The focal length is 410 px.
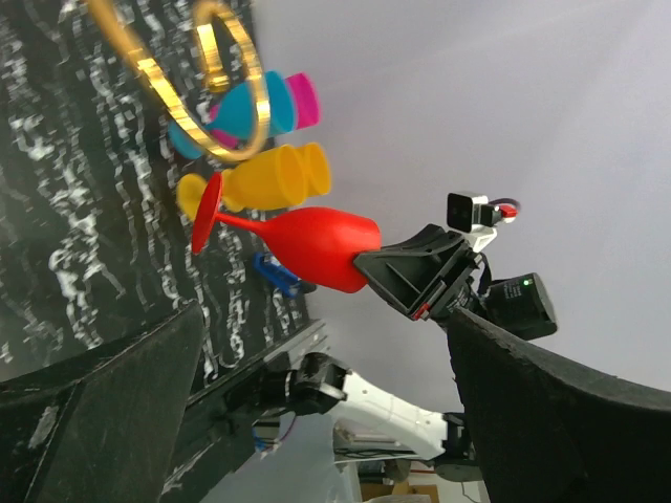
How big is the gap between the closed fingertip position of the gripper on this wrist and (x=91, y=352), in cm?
7.7

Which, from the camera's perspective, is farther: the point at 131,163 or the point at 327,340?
the point at 327,340

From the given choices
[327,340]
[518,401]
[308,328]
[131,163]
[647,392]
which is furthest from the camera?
[327,340]

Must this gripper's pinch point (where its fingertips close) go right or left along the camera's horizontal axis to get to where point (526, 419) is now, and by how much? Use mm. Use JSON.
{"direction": "right", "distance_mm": 44}

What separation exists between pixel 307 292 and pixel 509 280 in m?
0.456

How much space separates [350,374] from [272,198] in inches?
11.62

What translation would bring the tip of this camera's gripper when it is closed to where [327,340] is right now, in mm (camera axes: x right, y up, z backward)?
(1, -182, -811)

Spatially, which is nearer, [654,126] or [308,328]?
[654,126]

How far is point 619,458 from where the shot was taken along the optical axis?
5.9 cm

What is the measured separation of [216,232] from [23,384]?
1.932 feet

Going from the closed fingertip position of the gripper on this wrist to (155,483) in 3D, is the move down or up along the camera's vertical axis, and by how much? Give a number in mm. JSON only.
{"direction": "down", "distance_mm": 42}

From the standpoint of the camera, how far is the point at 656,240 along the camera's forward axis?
676 millimetres

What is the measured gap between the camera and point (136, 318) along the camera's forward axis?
48.2 centimetres

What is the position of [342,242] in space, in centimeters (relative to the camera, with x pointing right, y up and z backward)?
(1.3, 1.1, -38.3)

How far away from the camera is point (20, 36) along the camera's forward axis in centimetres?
40.3

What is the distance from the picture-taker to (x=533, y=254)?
2.482 feet

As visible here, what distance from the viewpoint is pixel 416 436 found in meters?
0.630

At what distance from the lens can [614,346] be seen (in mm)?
724

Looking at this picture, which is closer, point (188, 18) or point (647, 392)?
point (647, 392)

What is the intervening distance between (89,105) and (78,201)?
0.119m

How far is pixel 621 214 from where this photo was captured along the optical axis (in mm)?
691

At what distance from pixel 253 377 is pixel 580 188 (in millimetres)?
646

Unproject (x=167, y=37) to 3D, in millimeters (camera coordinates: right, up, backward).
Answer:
(-240, 324, -606)

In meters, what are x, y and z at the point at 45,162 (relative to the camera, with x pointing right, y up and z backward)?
(-0.283, 0.092, -0.406)

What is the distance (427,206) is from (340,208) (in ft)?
0.618

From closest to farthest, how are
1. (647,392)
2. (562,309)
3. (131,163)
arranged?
(647,392) < (131,163) < (562,309)

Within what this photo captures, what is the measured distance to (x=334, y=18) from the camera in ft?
2.828
